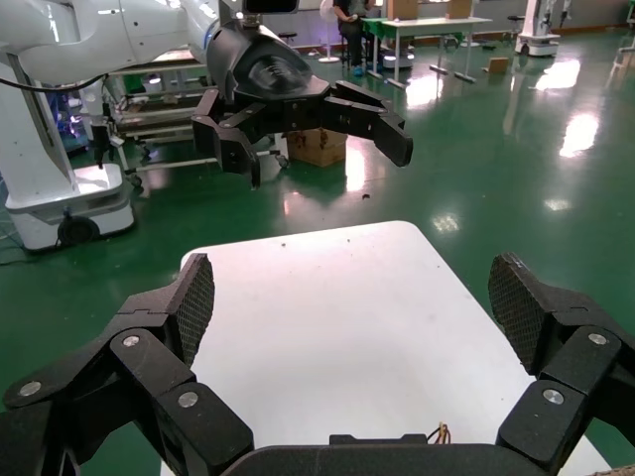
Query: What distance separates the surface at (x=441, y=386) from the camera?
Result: 0.65 m
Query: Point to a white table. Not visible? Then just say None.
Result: (x=325, y=298)
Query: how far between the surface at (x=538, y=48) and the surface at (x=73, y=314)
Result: 6.38 m
